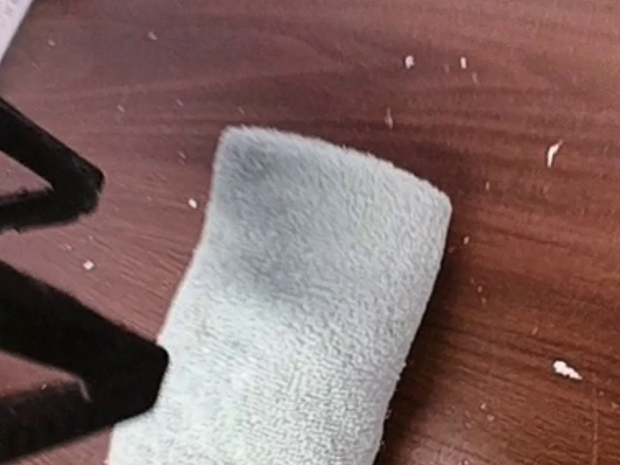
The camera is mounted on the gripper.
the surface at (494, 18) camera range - 0.191 metres
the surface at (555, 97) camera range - 0.172 metres
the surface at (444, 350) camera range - 0.170 metres
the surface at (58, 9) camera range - 0.371 metres
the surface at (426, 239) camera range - 0.153 metres
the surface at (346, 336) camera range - 0.147 metres
